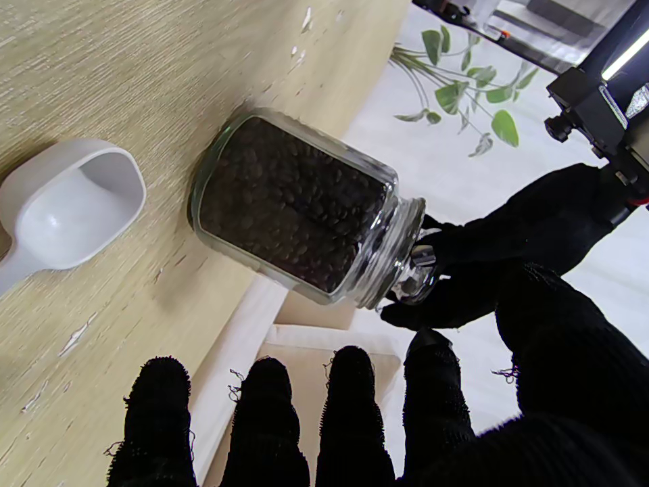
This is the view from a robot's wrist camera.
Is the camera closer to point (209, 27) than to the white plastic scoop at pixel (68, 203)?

no

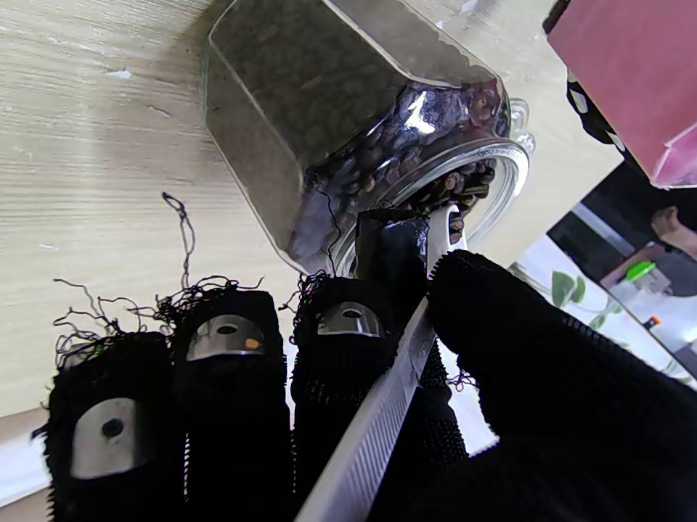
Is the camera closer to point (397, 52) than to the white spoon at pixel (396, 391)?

no

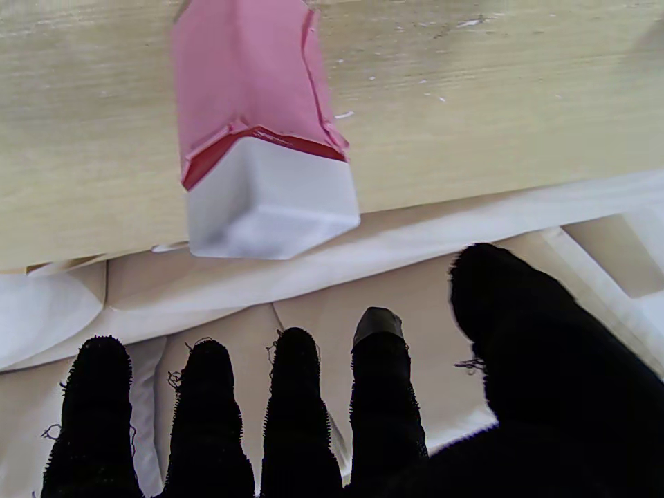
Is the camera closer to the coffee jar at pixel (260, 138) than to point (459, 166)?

yes

